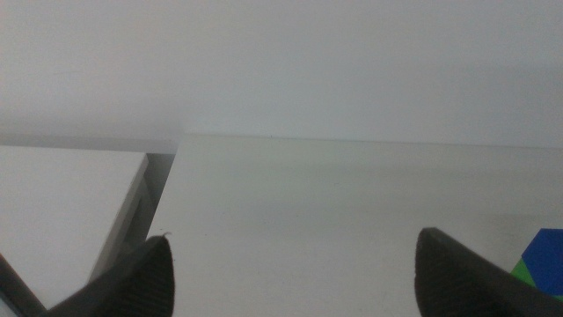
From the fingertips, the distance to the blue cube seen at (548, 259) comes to 402mm.
